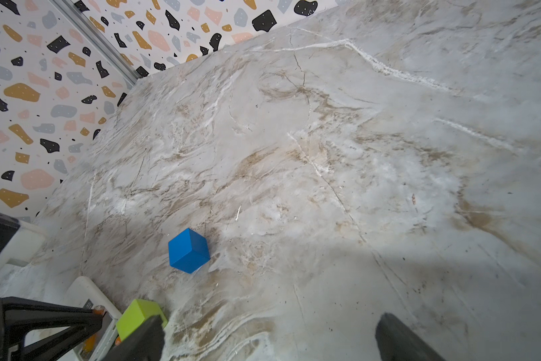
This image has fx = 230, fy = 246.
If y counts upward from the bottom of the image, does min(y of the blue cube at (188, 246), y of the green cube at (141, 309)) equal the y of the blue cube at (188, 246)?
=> No.
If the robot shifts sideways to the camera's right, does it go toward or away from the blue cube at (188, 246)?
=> Away from.
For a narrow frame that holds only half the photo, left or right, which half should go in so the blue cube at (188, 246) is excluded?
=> Right.
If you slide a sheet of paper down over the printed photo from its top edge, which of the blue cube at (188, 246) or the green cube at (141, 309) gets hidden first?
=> The blue cube.
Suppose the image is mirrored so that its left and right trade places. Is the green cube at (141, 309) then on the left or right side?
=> Right.
